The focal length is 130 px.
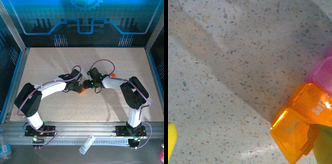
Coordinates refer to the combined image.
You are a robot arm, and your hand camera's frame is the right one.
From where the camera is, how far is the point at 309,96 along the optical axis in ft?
0.387

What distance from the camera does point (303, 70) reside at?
0.140 m

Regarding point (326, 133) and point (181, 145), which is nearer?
point (326, 133)

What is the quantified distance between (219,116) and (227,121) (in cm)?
1.0

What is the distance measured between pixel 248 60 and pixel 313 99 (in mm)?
71

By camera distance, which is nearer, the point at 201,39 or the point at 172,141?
the point at 172,141

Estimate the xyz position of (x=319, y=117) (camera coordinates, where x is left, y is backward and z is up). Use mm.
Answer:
(-59, -117, -30)

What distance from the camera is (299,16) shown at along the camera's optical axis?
0.454 ft

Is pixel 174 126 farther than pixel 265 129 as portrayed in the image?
No

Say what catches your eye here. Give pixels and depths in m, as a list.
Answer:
- containers (303,118): 0.114 m

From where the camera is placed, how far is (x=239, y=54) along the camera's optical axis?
140mm

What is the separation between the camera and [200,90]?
141 millimetres

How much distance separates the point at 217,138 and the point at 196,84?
2.48 inches

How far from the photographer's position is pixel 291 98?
133 millimetres

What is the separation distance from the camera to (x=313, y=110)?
4.61 inches

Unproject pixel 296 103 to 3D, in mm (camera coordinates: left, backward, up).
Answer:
(-40, -119, -19)

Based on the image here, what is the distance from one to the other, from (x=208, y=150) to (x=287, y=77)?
0.381ft

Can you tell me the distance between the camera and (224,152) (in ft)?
0.469
